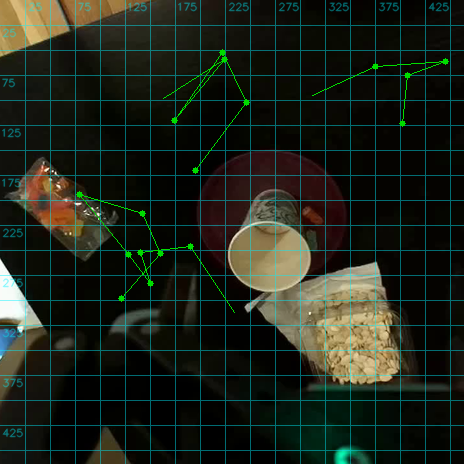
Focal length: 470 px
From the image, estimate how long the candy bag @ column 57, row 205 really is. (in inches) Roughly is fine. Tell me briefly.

Roughly 5 inches.

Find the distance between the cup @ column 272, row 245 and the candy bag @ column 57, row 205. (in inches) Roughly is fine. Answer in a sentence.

My estimate is 11 inches.

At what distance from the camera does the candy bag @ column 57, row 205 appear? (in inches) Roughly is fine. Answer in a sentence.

It's about 25 inches away.

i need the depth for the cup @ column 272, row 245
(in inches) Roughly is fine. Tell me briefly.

About 23 inches.

